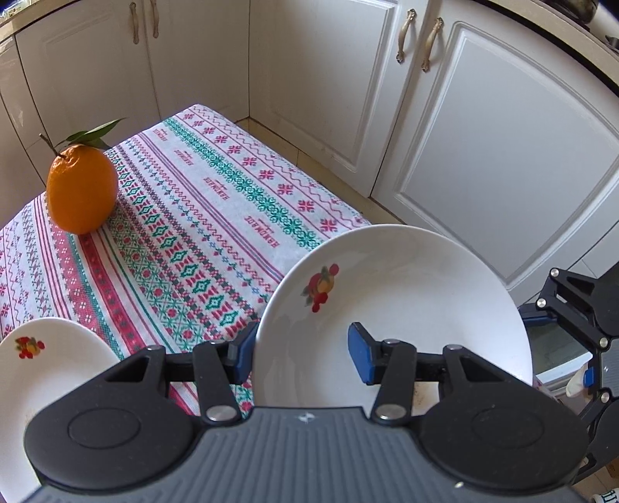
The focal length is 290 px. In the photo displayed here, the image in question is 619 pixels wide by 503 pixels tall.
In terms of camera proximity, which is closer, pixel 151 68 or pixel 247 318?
pixel 247 318

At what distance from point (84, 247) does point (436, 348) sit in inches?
12.09

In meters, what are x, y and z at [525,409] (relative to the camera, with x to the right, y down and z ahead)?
(0.055, 0.038, 0.050)

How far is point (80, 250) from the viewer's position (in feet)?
0.69

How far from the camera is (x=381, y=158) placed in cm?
76.5

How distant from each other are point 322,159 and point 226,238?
79.5 centimetres

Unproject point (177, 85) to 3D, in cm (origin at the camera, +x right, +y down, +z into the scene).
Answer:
(-43.5, -59.0, 77.1)

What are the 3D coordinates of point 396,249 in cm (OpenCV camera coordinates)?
(5.6, -0.7, 17.5)

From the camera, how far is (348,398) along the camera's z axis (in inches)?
5.75

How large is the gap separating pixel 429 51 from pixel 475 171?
301 mm

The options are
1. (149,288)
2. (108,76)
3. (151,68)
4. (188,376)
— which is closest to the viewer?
(188,376)

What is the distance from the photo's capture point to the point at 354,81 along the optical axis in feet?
2.16

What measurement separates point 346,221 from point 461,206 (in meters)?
0.56

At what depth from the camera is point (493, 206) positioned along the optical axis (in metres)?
0.59

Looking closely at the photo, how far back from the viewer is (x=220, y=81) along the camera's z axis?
878 millimetres

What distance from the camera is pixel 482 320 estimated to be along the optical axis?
16.7cm

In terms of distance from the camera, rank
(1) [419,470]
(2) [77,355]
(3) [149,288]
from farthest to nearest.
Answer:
(3) [149,288], (2) [77,355], (1) [419,470]

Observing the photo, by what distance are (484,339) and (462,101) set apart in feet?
1.87

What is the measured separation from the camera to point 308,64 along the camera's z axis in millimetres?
730

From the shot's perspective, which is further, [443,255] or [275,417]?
[443,255]

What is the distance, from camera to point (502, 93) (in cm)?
41.2

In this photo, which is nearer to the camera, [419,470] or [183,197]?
[419,470]

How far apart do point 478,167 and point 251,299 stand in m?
0.62
